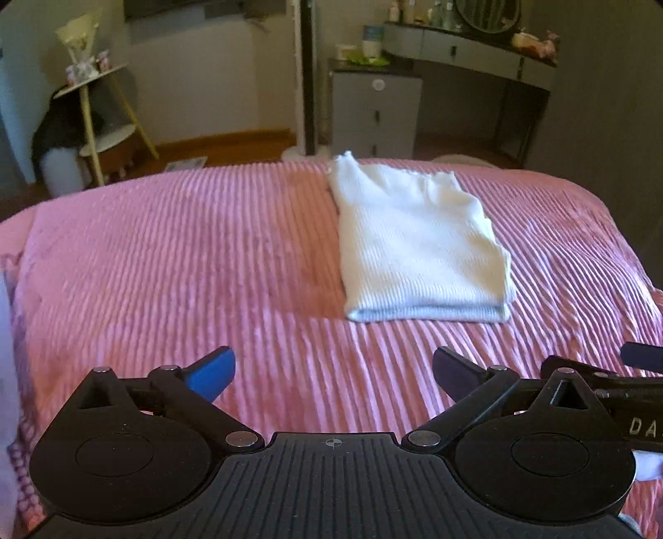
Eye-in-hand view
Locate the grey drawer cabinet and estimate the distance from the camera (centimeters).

374,114, 125.2 centimeters

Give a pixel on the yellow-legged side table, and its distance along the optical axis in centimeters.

107,141, 135.8 centimeters

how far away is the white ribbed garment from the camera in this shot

About 34.7 centimeters from the camera.

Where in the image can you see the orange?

I can't answer that: there isn't an orange in the photo.

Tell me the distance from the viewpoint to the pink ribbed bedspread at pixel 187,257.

About 38.1 centimeters.

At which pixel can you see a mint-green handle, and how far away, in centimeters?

I can't find the mint-green handle in this picture.

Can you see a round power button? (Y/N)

N.

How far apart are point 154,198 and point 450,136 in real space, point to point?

I'd say 179.9 centimeters.

